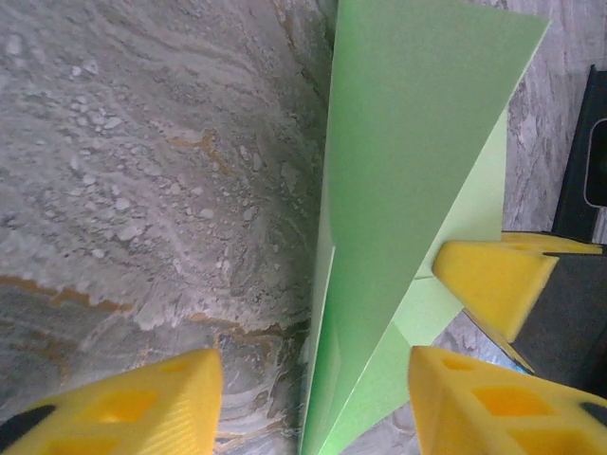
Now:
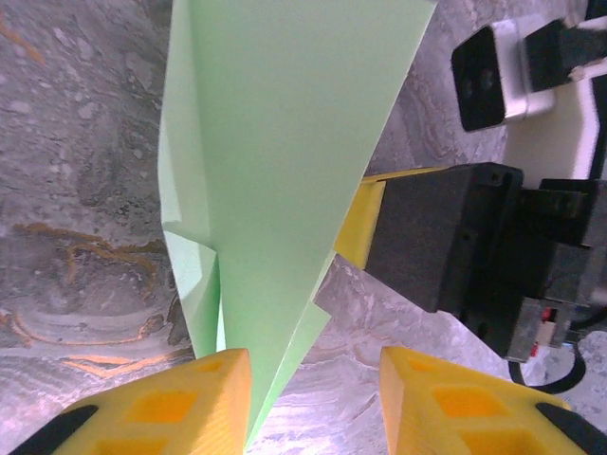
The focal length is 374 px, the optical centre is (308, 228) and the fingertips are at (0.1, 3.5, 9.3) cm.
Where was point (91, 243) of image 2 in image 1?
[231, 329]
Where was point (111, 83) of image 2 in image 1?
[268, 189]
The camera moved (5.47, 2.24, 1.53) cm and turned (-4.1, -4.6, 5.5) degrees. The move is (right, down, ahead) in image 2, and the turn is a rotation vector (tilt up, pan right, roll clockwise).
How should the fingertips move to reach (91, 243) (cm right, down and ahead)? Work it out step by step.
Match in image 1: (231, 329)
Lens distortion: small
Without the rotation = (231, 329) rotated by (4.1, 4.6, -5.5) degrees = (271, 305)
Disparity in x = 271 - 91 = 180 px
Pixels from centre = 271 - 308 = -37 px
Depth = (focal length * move right - pixels from centre * move ahead) / disparity = (374 * 5.47 - (-37) * 1.53) / 180 = (2045.78 - (-56.61)) / 180 = 2102.39 / 180 = 11.7 cm
Right of the camera = (x - centre x) * depth / focal length = (91 - 308) * 11.7 / 374 = -6.8 cm
Down from the camera = (y - centre y) * depth / focal length = (243 - 228) * 11.7 / 374 = 0.5 cm
Offset = (right, down, depth) - fingertips = (-6.8, 0.5, 11.7) - (0.1, 3.5, 9.3) = (-6.9, -3.0, 2.4) cm
Between the fingers? no
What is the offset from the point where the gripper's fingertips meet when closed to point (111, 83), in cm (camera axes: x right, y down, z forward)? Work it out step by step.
Match in image 1: (268, 189)
Lens distortion: small
Without the rotation = (268, 189) rotated by (4.1, 4.6, -5.5) degrees = (293, 165)
Disparity in x = 293 - 111 = 182 px
Pixels from centre = 293 - 308 = -15 px
Depth = (focal length * move right - pixels from centre * move ahead) / disparity = (374 * 5.47 - (-15) * 1.53) / 182 = (2045.78 - (-22.95)) / 182 = 2068.73 / 182 = 11.4 cm
Right of the camera = (x - centre x) * depth / focal length = (111 - 308) * 11.4 / 374 = -6.0 cm
Down from the camera = (y - centre y) * depth / focal length = (83 - 228) * 11.4 / 374 = -4.4 cm
Offset = (right, down, depth) - fingertips = (-6.0, -4.4, 11.4) - (0.1, 3.5, 9.3) = (-6.1, -7.9, 2.1) cm
Between the fingers? no
